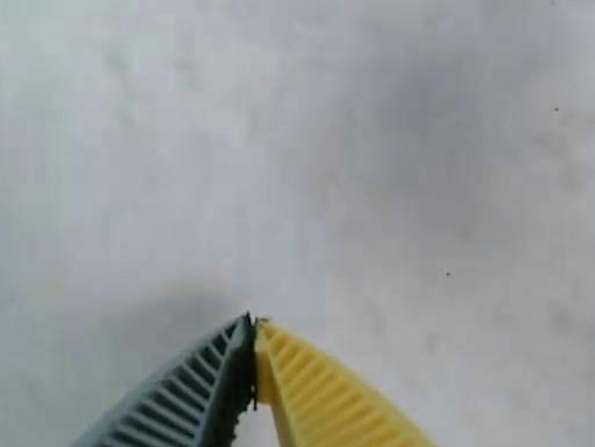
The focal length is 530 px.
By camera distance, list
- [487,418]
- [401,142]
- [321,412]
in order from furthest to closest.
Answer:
[401,142]
[487,418]
[321,412]

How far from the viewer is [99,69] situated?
172mm

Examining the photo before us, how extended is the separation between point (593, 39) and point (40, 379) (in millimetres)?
197

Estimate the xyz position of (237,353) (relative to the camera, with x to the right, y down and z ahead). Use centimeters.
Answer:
(-1.3, 2.8, 11.4)

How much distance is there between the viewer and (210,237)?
156mm

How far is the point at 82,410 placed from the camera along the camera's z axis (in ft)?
0.47

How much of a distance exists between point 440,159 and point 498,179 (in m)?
0.02

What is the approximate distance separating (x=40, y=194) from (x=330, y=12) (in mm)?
109

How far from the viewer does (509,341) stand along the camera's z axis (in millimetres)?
147

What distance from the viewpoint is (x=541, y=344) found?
147mm

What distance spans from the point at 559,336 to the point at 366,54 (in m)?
0.10

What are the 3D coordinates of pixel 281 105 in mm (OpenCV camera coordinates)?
(-5, -37, 167)

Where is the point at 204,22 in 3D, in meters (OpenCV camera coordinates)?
(-0.031, -0.066, 0.176)

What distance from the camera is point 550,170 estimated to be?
160 millimetres

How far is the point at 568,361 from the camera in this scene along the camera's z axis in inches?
5.73

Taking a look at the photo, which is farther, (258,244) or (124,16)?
(124,16)

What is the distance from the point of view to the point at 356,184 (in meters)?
0.16

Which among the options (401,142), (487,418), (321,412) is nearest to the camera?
(321,412)

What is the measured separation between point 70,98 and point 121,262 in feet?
0.19

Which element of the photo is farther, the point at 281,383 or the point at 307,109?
the point at 307,109

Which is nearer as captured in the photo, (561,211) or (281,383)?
(281,383)

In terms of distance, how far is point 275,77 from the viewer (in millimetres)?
170

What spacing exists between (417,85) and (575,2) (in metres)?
0.06
